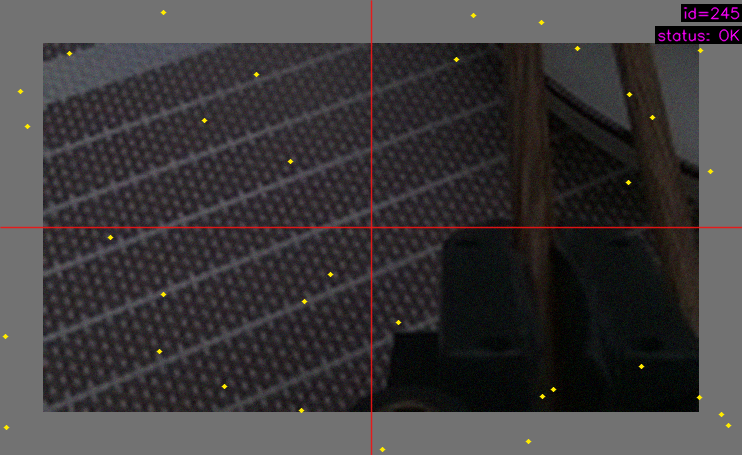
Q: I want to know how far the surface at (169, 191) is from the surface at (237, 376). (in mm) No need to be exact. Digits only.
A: 40
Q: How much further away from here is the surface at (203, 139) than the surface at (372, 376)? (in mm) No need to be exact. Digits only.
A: 25
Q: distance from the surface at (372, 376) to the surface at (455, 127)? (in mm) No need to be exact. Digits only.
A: 54
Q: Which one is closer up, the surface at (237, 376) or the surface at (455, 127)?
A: surface at (237, 376)
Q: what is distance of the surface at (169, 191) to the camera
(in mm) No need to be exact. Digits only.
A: 161
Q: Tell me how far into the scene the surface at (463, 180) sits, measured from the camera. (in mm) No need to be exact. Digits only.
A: 159
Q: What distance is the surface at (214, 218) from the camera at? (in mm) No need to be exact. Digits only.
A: 158
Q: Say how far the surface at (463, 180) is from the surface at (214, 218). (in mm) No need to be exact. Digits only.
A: 48
